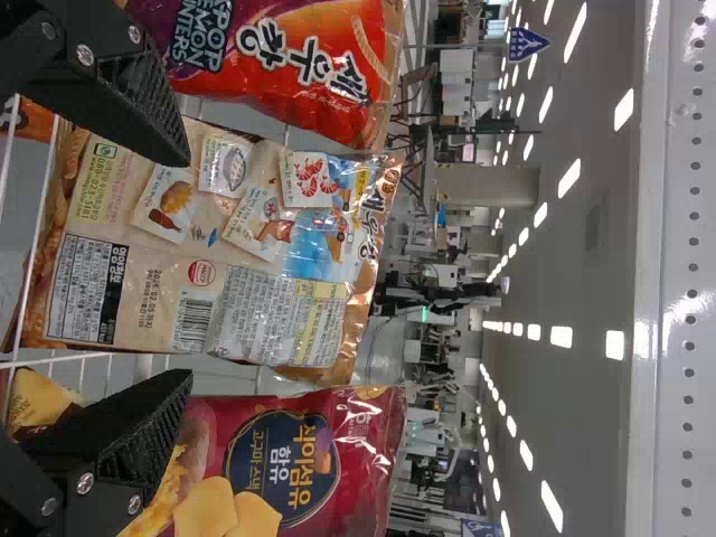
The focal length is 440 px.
Prompt: How far does point (264,305) sit from point (366,137)?
A. 0.145 meters B. 0.240 meters C. 0.088 meters D. 0.395 meters
Response: A

Prompt: Please report the distance between the lens and point (264,305).
A. 0.167 meters B. 0.426 meters C. 0.267 meters
Response: C

Prompt: How far is it from point (59,477) over to point (225,195)?
A. 0.094 meters B. 0.189 meters C. 0.047 meters
Response: B

